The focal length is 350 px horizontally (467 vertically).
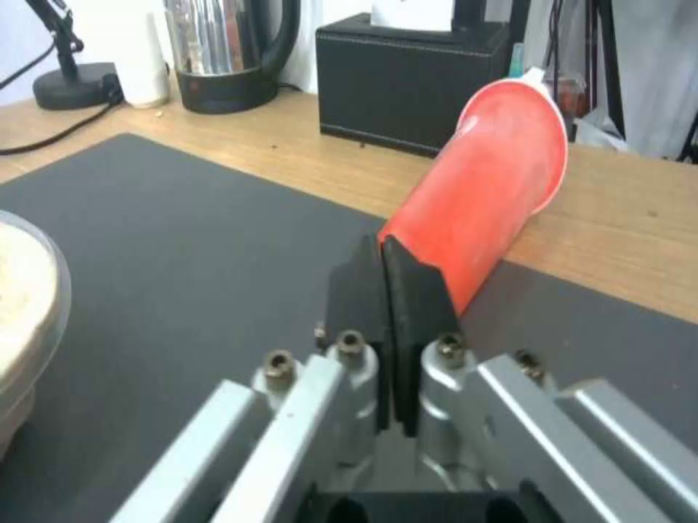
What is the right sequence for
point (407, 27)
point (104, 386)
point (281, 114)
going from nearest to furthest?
point (104, 386), point (407, 27), point (281, 114)

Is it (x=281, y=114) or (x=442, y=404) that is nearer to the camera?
(x=442, y=404)

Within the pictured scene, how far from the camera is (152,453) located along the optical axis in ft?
0.58

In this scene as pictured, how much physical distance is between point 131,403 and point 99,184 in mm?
261

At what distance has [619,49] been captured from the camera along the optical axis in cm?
201.9

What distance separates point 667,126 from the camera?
6.668ft

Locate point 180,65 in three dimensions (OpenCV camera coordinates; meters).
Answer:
(-0.246, -0.212, 0.508)

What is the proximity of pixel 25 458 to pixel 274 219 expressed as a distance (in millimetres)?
201

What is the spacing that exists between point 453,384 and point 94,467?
0.597 ft

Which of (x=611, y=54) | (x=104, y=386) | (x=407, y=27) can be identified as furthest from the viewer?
(x=611, y=54)

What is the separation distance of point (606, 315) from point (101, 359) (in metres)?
0.32

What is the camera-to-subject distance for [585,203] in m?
0.33

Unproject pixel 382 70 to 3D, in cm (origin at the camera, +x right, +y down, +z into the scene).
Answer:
(3.5, -15.7, 38.8)

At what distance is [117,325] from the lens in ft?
0.77

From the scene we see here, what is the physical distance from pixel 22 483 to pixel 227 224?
0.19m

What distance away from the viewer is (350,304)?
0.344 feet

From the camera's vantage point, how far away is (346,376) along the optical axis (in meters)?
0.08

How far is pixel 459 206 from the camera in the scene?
0.666ft

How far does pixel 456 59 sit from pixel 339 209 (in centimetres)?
16.4

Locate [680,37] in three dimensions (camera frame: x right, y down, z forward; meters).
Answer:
(1.747, -0.886, 1.864)

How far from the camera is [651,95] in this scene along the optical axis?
6.630ft

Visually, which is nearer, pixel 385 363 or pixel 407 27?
pixel 385 363

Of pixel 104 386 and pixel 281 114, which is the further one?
pixel 281 114
